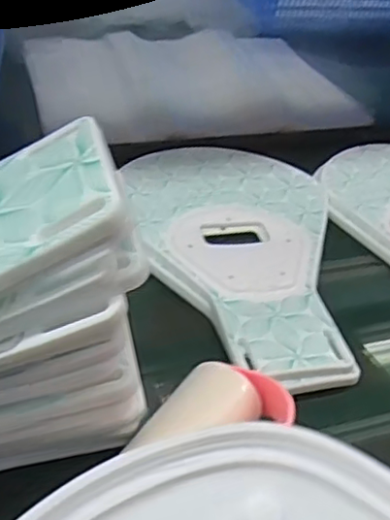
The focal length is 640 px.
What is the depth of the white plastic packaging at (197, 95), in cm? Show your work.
Edge pixels: (41, 125), (363, 106)
Actual span ≈ 33.9 cm
Span in pixels = √((363 − 41)² + (125 − 106)²) = 323 px
Depth = focal length × actual span / span in pixels = 640 × 33.9 / 323 = 67.2 cm
